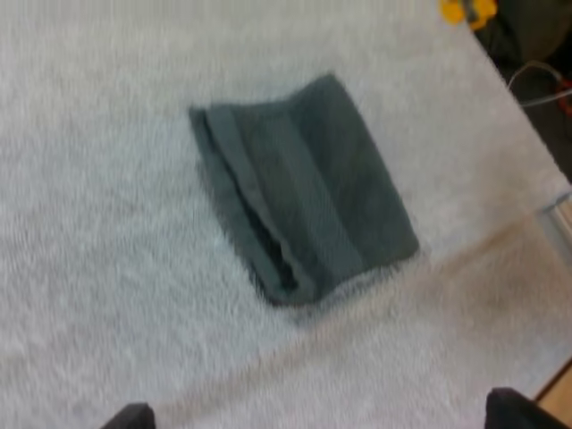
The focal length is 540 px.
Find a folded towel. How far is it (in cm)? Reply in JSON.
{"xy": [298, 189], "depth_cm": 39.7}
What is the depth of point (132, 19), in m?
0.368
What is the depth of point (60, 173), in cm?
31.4
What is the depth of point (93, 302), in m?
0.303
